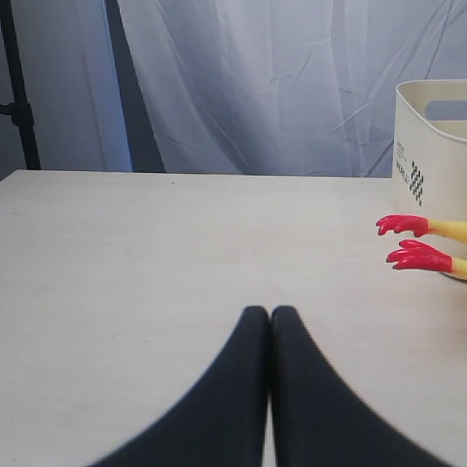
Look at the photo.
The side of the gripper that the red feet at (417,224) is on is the right.
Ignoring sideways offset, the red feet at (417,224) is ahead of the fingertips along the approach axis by 0.262 metres.
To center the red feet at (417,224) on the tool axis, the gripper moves 0.122 metres right and 0.075 metres down.
